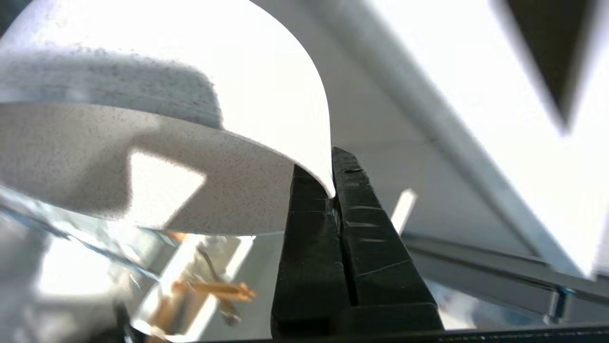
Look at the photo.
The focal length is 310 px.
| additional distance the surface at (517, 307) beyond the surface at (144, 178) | 0.328 metres. |
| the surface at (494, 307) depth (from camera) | 0.546 metres. |
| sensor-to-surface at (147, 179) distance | 0.180 metres. |
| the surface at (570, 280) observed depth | 0.460 metres. |
